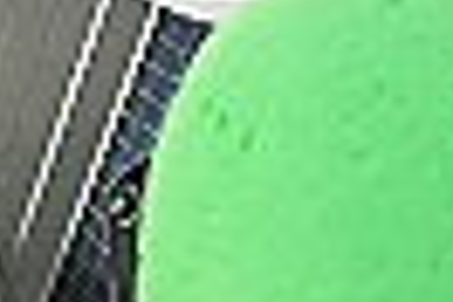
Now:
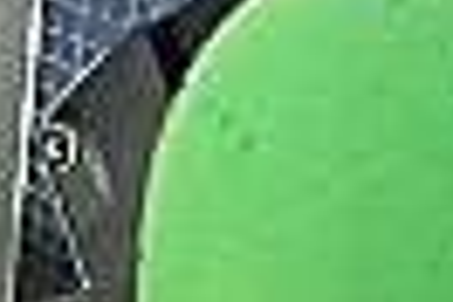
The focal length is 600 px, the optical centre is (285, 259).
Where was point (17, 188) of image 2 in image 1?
[69, 226]
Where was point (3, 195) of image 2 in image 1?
[56, 230]
